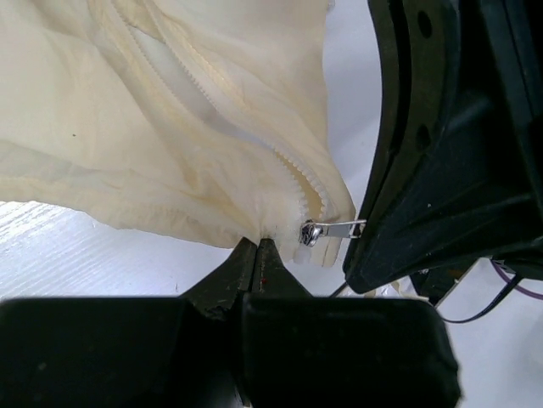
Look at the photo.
Of pixel (x=453, y=91) and the jacket located at (x=170, y=137), which sits deeper in the scene?
=> jacket located at (x=170, y=137)
Could you check which is nearer to the camera, pixel (x=170, y=61) or pixel (x=485, y=265)?
=> pixel (x=170, y=61)
Between pixel (x=485, y=265) and pixel (x=170, y=61), what's the distance? (Unit: inches) A rough figure will do. Number only.
=> 20
Can you tell how far pixel (x=96, y=250) is from the camera? (Unit: inches) A rough figure will do. Number only.
=> 10
Is the gap between the camera and pixel (x=454, y=376) smaller than 2.9 inches? (yes/no)
=> Yes
